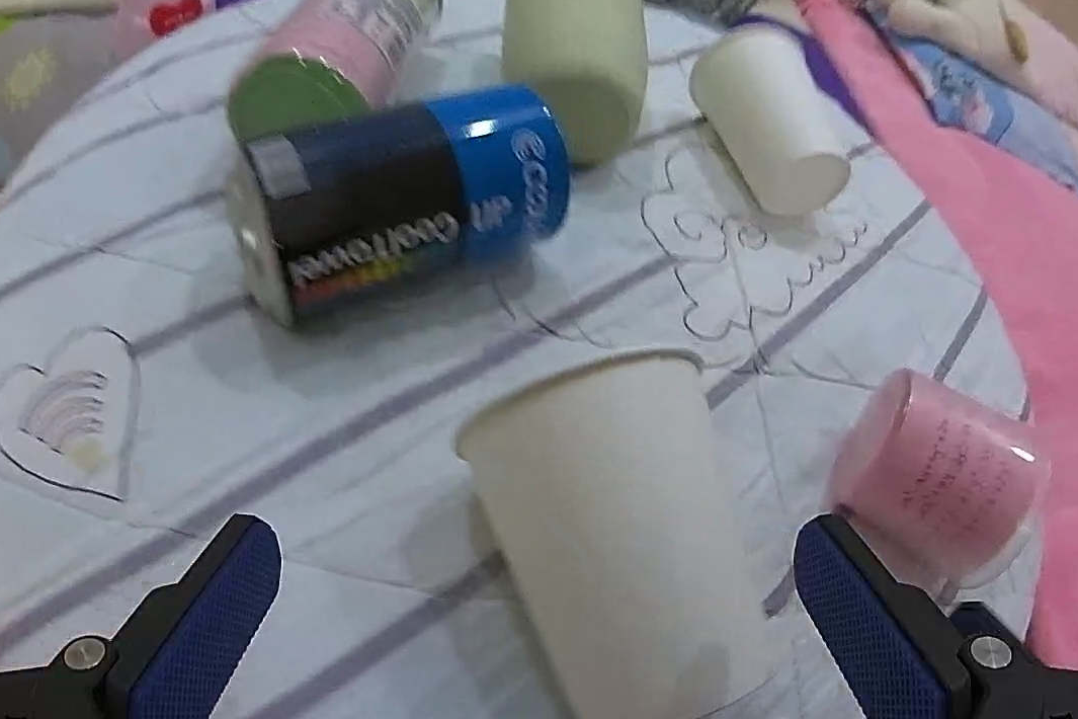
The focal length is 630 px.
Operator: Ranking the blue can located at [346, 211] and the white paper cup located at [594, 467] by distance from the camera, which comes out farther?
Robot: The blue can.
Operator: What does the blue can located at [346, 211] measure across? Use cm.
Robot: 5.7 cm.
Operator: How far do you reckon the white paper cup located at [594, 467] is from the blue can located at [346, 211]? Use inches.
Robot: 4.1 in.
